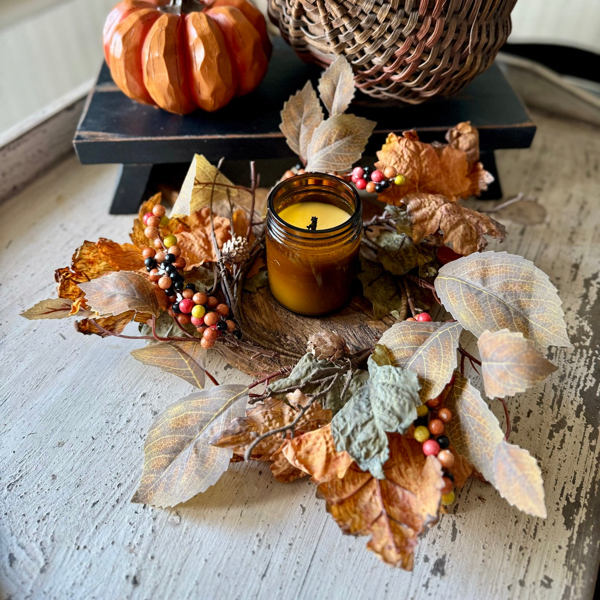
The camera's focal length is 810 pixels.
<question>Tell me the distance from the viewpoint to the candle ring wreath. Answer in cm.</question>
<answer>approx. 58.2 cm</answer>
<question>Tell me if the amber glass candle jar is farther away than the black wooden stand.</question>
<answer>no</answer>
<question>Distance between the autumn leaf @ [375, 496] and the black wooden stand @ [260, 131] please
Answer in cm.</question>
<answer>approx. 34.7 cm</answer>
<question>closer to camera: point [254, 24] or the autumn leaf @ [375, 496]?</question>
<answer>the autumn leaf @ [375, 496]</answer>
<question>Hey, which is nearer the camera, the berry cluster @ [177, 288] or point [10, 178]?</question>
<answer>the berry cluster @ [177, 288]</answer>
